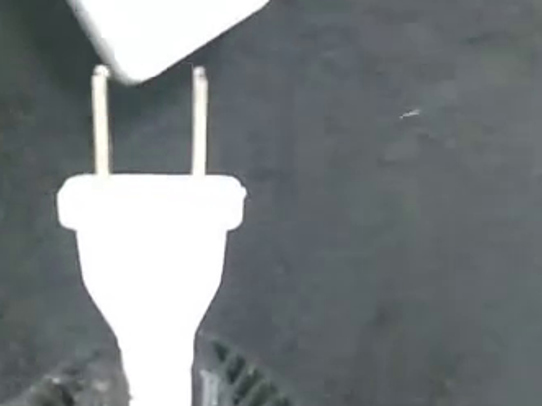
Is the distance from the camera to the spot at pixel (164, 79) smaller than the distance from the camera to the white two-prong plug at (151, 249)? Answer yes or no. no
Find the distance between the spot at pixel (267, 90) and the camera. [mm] Roughly 158 mm from the viewpoint.
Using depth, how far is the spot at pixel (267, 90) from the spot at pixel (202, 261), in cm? About 5.6 cm, straight-line.
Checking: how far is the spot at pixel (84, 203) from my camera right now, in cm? 10.9 cm or so.
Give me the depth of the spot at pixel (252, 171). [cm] The depth is 16.0 cm.
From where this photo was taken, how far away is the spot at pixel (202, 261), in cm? 11.2 cm, roughly.
